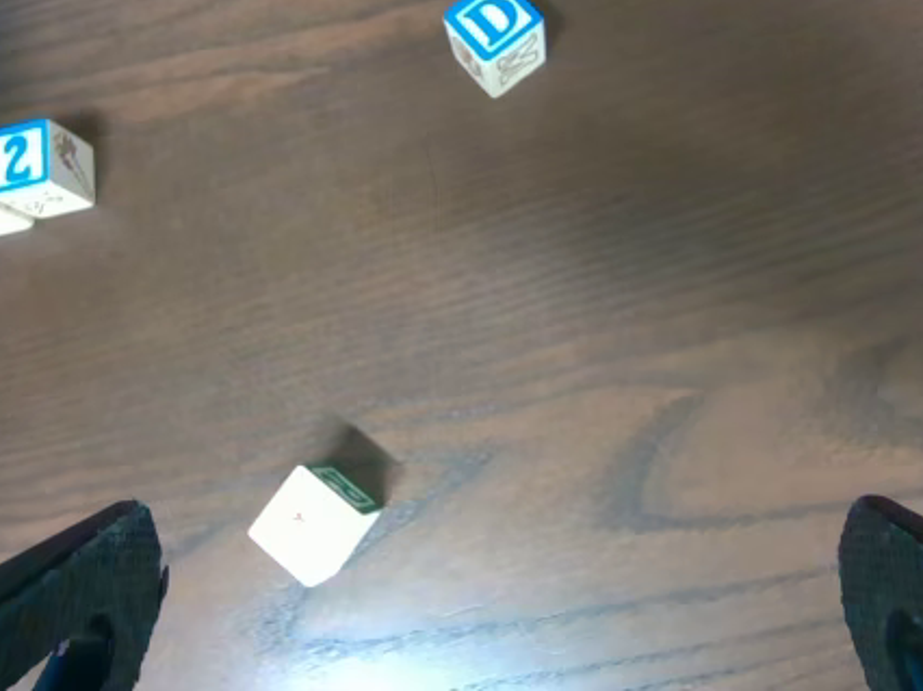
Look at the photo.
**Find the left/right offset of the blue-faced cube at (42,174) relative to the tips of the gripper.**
0.184 m left.

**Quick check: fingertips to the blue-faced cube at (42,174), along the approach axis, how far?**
About 0.206 m.

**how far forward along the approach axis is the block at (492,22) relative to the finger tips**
About 0.224 m.

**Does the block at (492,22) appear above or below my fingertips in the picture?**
Above.

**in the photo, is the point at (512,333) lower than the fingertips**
No.

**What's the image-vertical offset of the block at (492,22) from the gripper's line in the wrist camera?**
0.055 m up.

